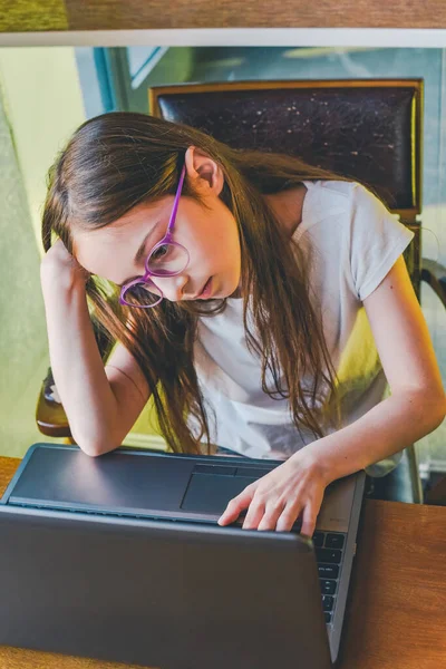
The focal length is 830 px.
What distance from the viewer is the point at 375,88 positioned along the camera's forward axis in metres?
1.35

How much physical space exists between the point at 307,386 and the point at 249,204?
327 millimetres

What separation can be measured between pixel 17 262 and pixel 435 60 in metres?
1.09

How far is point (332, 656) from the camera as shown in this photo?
81 centimetres

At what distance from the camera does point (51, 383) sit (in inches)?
53.7

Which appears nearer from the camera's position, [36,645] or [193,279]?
[36,645]

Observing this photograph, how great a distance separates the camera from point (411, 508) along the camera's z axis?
38.6 inches

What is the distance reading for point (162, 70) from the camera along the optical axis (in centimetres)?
204

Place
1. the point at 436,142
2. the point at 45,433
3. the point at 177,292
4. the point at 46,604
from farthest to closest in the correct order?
1. the point at 436,142
2. the point at 45,433
3. the point at 177,292
4. the point at 46,604

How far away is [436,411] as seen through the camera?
43.5 inches

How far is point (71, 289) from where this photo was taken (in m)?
1.19

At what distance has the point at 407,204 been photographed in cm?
144

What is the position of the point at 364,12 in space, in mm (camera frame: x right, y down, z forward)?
(252, -574, 1478)

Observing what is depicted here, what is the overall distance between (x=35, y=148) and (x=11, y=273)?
326mm

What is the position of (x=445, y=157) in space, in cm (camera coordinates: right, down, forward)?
(54, -43, 200)

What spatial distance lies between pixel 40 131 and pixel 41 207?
95 cm

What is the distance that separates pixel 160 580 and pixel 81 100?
1.64m

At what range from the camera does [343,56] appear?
1932mm

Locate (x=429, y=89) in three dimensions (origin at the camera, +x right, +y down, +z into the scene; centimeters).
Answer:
(48, -57, 192)

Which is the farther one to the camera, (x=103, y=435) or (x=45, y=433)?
(x=45, y=433)

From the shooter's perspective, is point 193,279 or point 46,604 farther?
point 193,279

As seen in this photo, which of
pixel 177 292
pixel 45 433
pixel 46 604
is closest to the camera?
pixel 46 604

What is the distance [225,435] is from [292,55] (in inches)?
39.3
